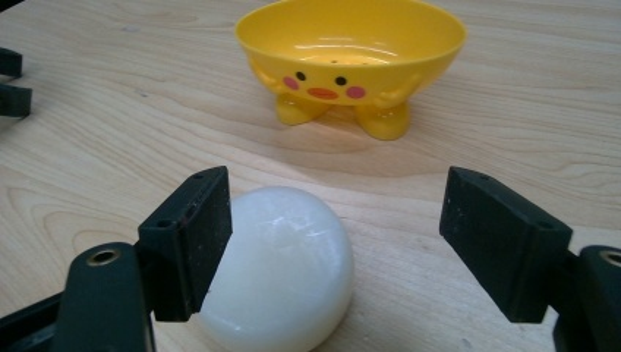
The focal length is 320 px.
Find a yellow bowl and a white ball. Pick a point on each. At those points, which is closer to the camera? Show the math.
Yellow bowl: at (355, 53), depth ≈ 21.2 cm
White ball: at (277, 299), depth ≈ 11.1 cm
Depths: 11.1 < 21.2
Closer to the camera: white ball
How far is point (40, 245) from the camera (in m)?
0.178
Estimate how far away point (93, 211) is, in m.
0.188
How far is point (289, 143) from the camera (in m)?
0.201
